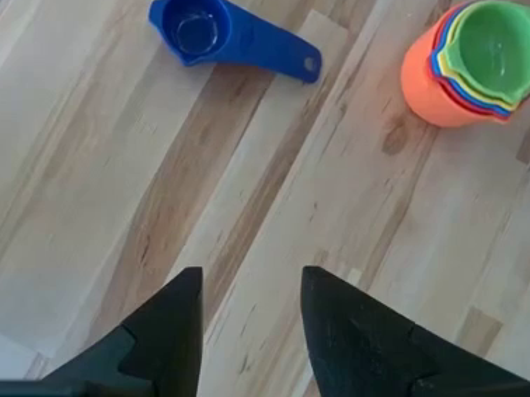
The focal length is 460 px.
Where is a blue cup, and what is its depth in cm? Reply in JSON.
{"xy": [211, 31], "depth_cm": 34.1}
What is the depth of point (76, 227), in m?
0.329
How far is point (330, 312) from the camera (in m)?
0.085
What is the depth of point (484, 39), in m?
0.309
